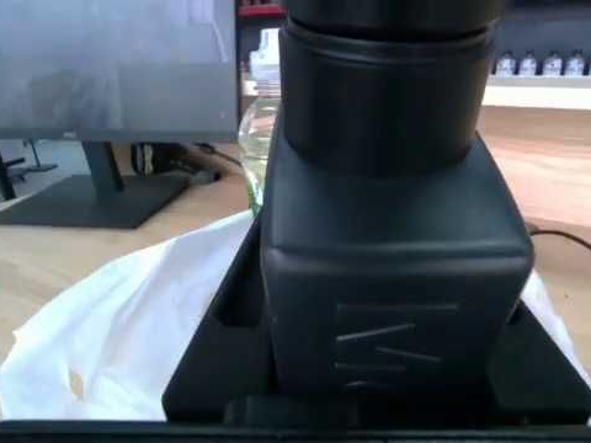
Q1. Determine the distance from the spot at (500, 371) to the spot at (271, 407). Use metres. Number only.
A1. 0.040

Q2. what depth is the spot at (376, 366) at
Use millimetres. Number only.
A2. 66

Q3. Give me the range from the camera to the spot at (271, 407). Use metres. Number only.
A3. 0.065

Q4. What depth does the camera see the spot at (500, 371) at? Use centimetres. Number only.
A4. 6.9

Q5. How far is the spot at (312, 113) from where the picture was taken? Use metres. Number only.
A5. 0.060

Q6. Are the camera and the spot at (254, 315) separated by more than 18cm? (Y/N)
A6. N

